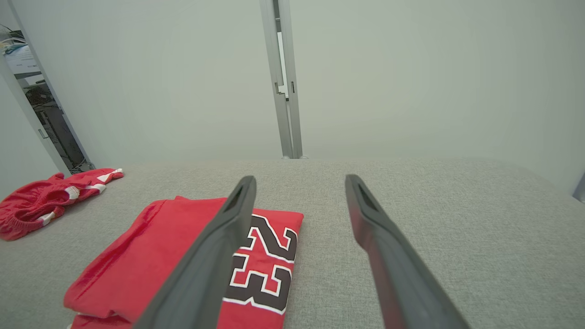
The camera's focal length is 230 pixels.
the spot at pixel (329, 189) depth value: 37.6 cm
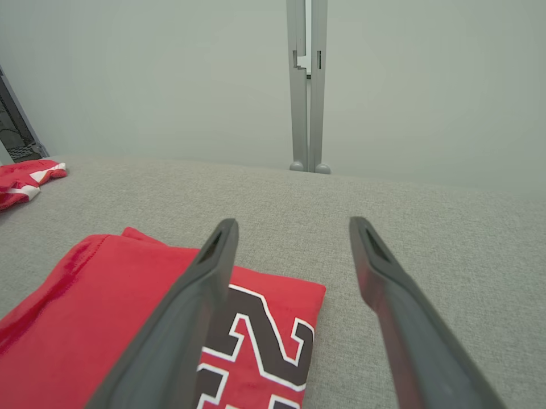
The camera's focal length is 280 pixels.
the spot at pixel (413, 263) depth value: 25.7 cm
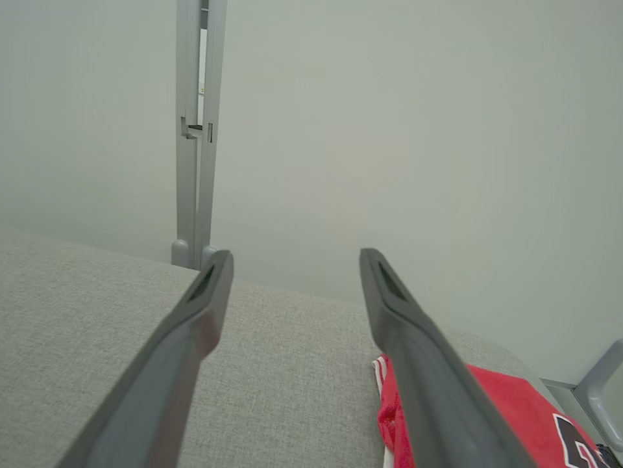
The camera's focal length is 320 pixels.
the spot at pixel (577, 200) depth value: 60.7 cm
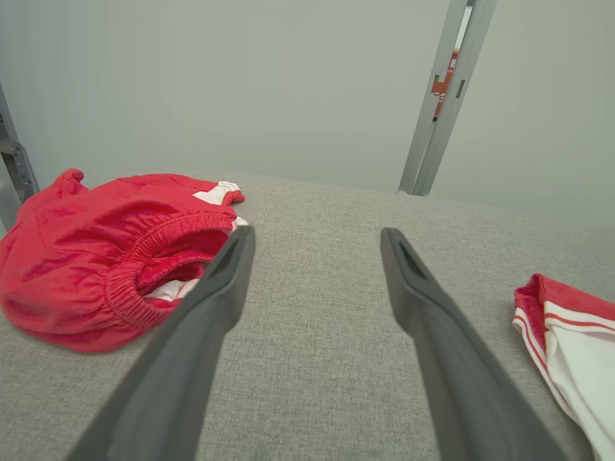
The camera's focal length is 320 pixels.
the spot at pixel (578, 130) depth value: 64.3 cm
